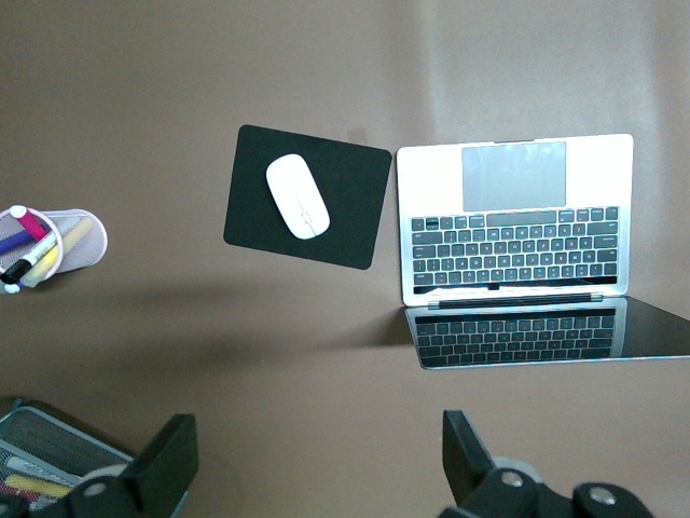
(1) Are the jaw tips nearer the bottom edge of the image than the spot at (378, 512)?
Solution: no
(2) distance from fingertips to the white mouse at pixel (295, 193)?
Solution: 40.9cm
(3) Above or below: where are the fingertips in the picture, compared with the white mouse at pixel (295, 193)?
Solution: below
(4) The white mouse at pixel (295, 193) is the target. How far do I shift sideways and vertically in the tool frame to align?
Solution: left 5.8cm and up 11.9cm
